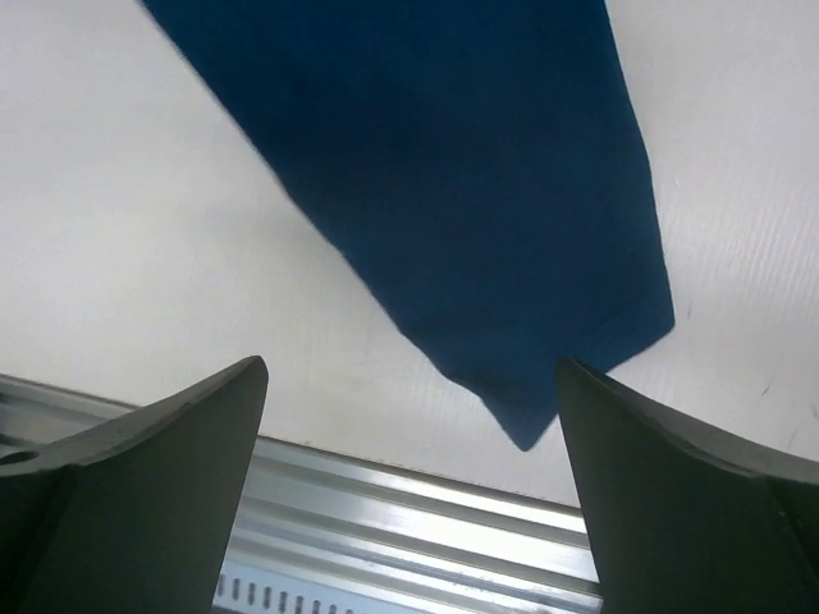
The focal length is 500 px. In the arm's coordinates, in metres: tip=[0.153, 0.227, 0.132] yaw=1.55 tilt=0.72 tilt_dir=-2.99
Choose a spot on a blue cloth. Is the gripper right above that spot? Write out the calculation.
Blue cloth: at (453, 140)
Where the gripper would land: (442, 308)
Error right in the image ≈ 0.005 m
Error up in the image ≈ 0.084 m
Image right, in the arm's axes = (cos(yaw), sin(yaw)) = (cos(1.55), sin(1.55)) = (0.021, 1.000)
Image up, in the arm's axes = (-sin(yaw), cos(yaw)) = (-1.000, 0.021)
Move = error right * image right + error up * image up = 0.005 * (0.021, 1.000) + 0.084 * (-1.000, 0.021) = (-0.084, 0.007) m
Target = tip + move = (0.153, 0.227) + (-0.084, 0.007) = (0.069, 0.234) m
Length of the move = sqrt((-0.084)^2 + 0.007^2) = 0.084 m
Lined up (within 0.02 m)? 0.084 >= 0.02, so no
